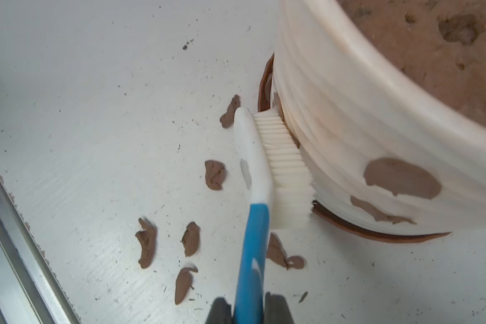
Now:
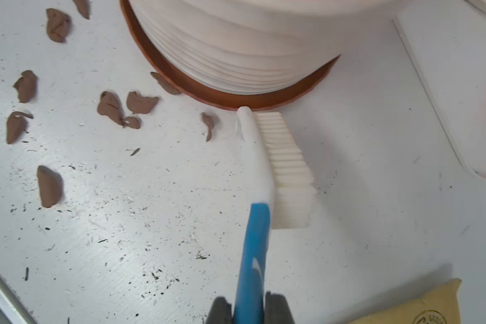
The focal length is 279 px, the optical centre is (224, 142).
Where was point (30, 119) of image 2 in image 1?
[195, 273]
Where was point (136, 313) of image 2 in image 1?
out of view
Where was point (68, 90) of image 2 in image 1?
[228, 237]
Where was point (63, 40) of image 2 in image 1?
[220, 187]
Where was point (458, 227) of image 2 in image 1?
out of view
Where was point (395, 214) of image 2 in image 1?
out of view
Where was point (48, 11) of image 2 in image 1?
[206, 163]
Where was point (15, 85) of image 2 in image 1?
[182, 239]
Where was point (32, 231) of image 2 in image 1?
out of view
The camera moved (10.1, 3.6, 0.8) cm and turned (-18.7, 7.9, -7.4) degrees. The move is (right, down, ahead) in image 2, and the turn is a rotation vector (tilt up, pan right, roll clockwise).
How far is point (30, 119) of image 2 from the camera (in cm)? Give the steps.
Same point in image 1: (195, 273)
Lens distortion: small, but non-square pixels can throw off triangulation
Depth ≈ 23.7 cm
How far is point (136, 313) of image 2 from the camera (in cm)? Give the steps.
Same point in image 1: out of view, so can't triangulate
Depth ≈ 24.8 cm
